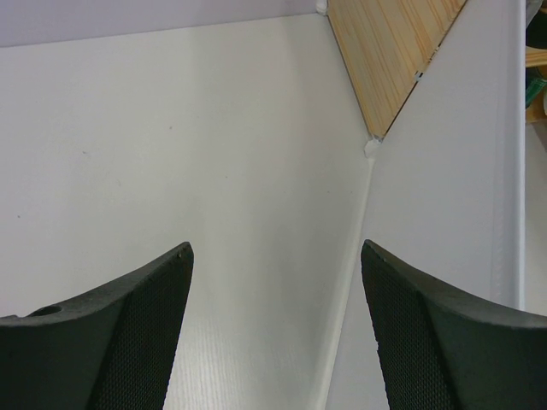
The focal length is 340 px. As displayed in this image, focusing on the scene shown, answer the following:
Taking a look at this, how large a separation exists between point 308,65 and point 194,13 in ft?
0.694

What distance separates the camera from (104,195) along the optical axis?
0.468 m

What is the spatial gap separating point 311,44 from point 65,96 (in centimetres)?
41.4

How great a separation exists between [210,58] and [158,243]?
1.061 feet

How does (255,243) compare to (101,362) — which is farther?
(255,243)

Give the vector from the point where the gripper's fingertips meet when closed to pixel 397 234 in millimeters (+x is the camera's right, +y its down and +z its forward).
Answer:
(129, 11, 210)

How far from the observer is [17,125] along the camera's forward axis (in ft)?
1.634

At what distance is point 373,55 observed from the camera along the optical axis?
45.9 centimetres

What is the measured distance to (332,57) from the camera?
0.579 metres

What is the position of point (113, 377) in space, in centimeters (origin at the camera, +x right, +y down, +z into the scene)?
(-3.9, 4.1, 7.9)

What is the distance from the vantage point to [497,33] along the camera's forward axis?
241 millimetres

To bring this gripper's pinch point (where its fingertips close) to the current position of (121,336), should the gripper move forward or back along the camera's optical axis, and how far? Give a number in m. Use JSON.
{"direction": "back", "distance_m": 0.066}

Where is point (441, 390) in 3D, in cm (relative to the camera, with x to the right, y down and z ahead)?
(3.7, 4.2, 7.6)

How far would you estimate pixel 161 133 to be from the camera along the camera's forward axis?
50.7 centimetres

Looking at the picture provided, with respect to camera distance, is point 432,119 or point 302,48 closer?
point 432,119

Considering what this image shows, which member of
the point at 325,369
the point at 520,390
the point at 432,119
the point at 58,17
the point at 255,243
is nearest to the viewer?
the point at 520,390

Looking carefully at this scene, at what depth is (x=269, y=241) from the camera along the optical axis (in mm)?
458

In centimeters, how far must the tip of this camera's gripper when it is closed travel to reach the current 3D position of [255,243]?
30.9

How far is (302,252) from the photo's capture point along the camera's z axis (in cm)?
45.5

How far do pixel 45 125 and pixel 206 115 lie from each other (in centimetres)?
24.1

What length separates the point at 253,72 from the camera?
55.8 cm

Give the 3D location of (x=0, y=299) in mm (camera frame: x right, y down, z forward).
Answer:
(-345, 115, 412)

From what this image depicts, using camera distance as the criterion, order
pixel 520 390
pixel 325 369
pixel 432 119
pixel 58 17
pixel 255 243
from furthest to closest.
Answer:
pixel 58 17
pixel 255 243
pixel 325 369
pixel 432 119
pixel 520 390

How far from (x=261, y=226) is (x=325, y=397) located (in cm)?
22.5

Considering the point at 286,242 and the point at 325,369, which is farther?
the point at 286,242

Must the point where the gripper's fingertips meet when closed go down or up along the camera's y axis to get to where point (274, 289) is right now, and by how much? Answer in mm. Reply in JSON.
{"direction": "down", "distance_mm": 90}

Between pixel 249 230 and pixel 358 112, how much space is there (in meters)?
0.263
